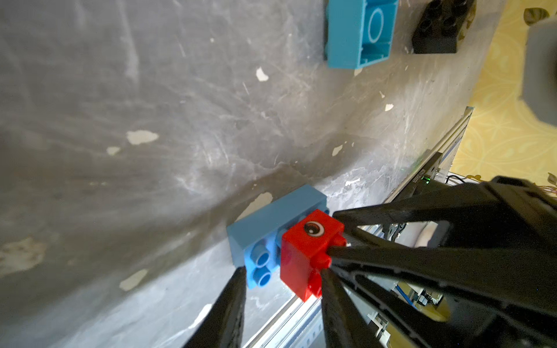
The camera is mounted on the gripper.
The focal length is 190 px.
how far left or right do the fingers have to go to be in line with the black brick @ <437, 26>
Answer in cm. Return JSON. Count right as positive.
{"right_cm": 13.0}
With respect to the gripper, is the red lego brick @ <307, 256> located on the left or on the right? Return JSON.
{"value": "right"}
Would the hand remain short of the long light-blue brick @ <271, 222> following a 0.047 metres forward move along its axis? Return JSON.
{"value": false}
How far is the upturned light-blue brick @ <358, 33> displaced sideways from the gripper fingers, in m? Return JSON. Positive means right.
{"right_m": 0.036}
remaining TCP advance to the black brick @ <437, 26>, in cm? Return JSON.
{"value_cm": 13.0}
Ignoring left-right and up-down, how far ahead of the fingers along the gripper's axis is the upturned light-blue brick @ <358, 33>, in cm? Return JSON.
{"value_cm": 4.5}
